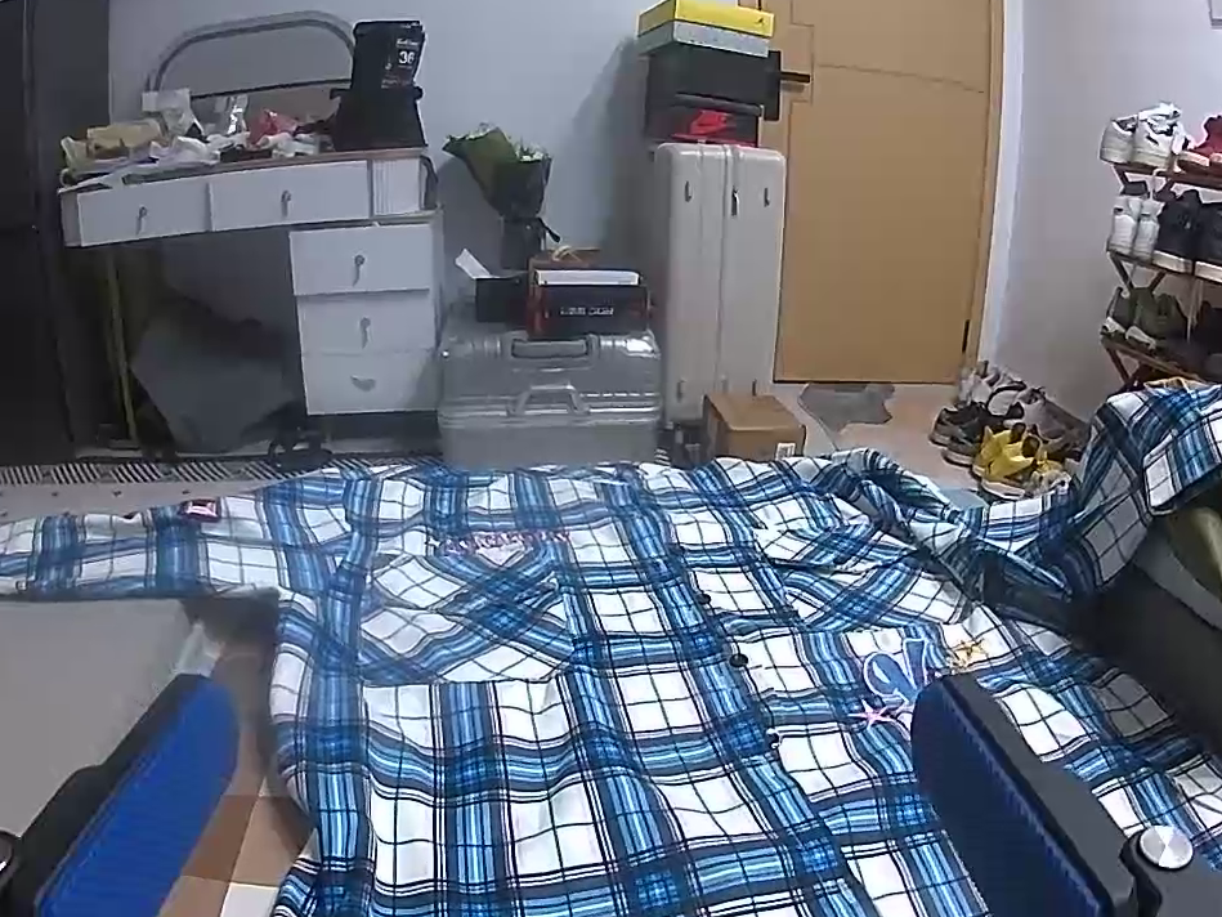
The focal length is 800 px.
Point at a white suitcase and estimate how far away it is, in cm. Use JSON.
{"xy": [717, 197], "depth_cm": 150.0}
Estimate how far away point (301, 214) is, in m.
1.546
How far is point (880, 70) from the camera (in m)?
1.764
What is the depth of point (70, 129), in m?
1.557
